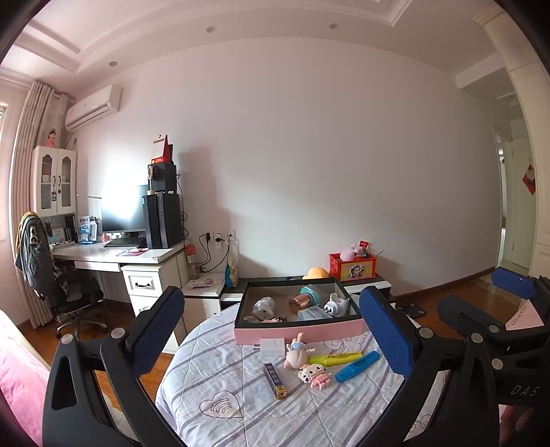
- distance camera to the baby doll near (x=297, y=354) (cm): 33.4
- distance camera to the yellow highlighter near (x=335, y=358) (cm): 33.0
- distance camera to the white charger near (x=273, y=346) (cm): 38.0
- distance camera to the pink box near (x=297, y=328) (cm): 40.6
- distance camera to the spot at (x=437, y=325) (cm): 117.8
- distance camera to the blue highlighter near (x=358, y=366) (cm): 29.5
